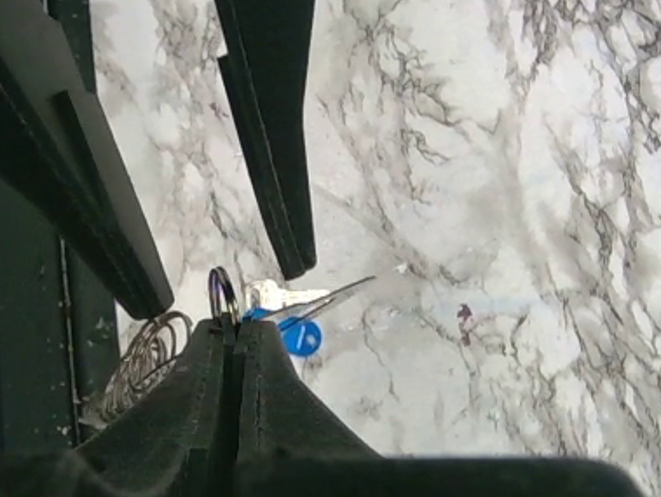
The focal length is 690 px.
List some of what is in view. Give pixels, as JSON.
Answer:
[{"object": "keyring", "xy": [220, 293]}]

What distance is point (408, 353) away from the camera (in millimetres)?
415

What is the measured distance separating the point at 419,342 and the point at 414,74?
6.89 inches

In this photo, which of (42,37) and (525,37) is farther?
(525,37)

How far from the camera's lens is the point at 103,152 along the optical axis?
13.3 cm

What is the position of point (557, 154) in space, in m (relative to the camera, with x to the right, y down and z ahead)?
(0.145, -0.060, 0.452)

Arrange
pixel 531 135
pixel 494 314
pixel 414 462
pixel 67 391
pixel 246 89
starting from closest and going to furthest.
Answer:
pixel 414 462 → pixel 246 89 → pixel 67 391 → pixel 494 314 → pixel 531 135

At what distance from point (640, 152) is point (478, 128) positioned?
106mm

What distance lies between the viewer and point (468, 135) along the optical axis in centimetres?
44.9

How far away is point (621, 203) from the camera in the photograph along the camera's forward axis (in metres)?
0.449

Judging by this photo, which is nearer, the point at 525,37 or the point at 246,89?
the point at 246,89

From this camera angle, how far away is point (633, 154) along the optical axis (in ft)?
1.499

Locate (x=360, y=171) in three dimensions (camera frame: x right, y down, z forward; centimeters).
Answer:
(1.8, -4.8, 43.6)

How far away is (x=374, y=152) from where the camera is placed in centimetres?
44.0

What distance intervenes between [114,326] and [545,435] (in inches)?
10.39

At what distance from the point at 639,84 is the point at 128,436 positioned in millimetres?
468

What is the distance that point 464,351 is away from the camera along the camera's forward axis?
1.374 ft

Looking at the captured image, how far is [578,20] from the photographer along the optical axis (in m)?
0.474
